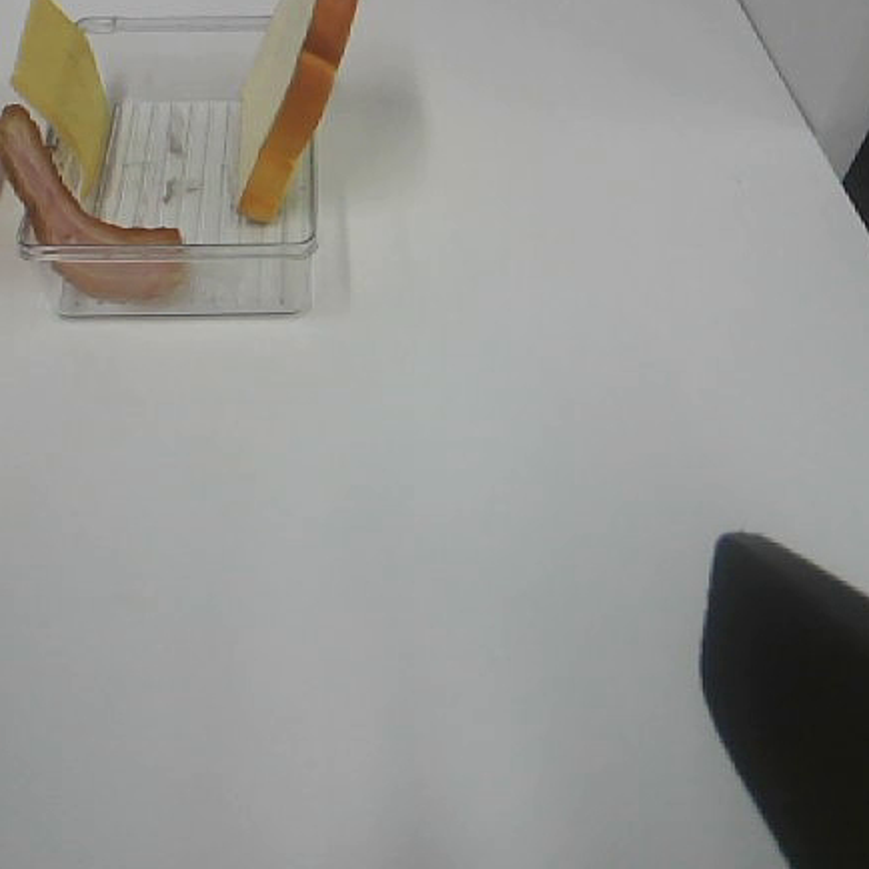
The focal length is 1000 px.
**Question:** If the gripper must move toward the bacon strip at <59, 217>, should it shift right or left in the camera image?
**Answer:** Left

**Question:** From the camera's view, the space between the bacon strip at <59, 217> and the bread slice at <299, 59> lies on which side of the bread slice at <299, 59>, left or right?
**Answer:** Left

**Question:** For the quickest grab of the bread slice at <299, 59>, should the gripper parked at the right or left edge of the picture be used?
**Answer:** Left

